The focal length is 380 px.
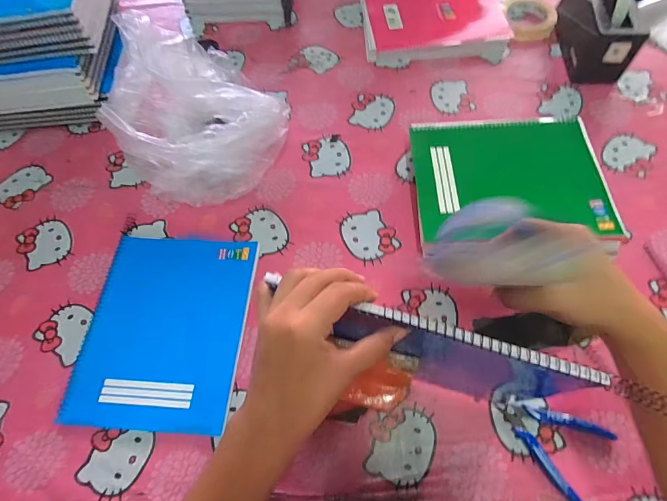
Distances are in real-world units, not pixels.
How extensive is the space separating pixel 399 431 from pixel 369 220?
0.28 meters

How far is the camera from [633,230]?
52.5 centimetres

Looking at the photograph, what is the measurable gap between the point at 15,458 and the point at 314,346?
0.44 meters

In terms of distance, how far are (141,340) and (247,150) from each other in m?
0.30

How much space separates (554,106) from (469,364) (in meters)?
0.48

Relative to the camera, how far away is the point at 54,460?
432mm

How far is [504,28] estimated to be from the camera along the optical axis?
710 mm

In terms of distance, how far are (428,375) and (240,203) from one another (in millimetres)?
364

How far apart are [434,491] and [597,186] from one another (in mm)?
435

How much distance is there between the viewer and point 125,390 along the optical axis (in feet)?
1.53

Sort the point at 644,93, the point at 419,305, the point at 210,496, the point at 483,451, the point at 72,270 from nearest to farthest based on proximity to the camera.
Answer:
the point at 210,496 < the point at 483,451 < the point at 419,305 < the point at 72,270 < the point at 644,93

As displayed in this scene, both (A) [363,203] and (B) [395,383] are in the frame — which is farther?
(A) [363,203]

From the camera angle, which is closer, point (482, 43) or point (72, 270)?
point (72, 270)

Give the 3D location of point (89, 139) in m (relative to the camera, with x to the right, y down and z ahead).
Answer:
(-0.423, -0.192, 0.674)

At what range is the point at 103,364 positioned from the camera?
0.48 meters

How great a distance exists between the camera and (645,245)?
0.51m

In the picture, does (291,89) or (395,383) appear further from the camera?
(291,89)

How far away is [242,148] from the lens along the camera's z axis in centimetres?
54.9

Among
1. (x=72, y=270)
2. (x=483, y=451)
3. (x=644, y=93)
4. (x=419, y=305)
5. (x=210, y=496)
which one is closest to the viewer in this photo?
(x=210, y=496)

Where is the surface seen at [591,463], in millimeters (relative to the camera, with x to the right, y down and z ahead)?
(276, 227, 396)

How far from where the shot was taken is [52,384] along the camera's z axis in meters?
0.47

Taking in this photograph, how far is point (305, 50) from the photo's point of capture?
75.0 cm

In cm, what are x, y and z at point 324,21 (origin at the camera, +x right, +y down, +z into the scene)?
(-1.8, -46.7, 78.9)
